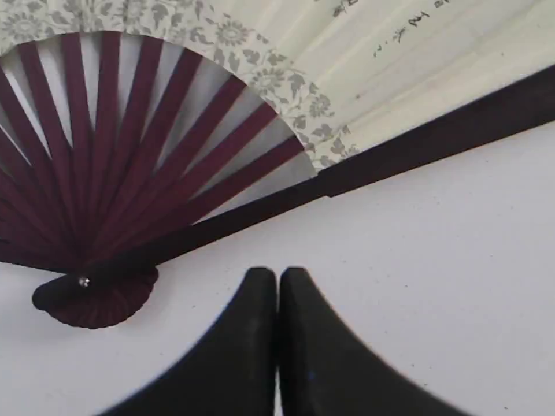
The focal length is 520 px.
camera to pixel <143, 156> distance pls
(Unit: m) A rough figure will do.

0.23m

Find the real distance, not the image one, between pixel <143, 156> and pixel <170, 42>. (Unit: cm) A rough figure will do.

5cm

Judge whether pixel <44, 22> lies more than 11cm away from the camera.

yes

